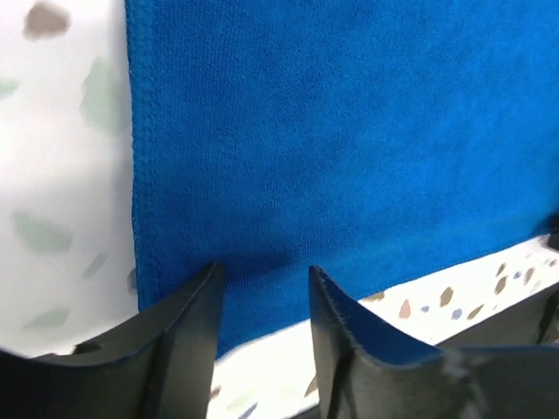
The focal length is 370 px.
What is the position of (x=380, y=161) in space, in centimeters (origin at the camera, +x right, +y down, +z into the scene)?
(4.5, -2.1, 16.3)

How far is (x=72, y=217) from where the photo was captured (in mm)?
119

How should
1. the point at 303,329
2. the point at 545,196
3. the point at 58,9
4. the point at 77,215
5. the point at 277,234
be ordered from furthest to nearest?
the point at 545,196 → the point at 303,329 → the point at 277,234 → the point at 77,215 → the point at 58,9

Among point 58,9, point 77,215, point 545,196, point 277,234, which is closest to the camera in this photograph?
point 58,9

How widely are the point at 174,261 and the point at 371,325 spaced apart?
0.08 metres

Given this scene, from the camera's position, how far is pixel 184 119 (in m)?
0.12

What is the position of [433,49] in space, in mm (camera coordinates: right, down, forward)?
(63, -65, 149)

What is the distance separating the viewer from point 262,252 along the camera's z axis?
15.5 cm

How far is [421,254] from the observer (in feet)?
0.70

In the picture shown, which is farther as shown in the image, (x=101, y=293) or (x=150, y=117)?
(x=101, y=293)

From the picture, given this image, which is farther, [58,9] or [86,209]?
[86,209]

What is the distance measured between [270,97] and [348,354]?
9.1cm

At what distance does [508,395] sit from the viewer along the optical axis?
0.03 metres

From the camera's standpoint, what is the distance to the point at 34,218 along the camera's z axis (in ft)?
0.37

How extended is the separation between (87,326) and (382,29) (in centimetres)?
15.5

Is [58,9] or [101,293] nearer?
[58,9]

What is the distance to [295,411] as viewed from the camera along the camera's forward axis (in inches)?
9.11

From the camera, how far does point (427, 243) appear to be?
0.687 ft

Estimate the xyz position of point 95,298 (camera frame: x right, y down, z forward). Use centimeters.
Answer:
(-6.7, 3.2, 13.5)

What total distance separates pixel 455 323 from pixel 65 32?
0.993ft

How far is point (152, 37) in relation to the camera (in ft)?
0.34

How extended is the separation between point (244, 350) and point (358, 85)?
0.13m

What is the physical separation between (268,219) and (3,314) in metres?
0.10
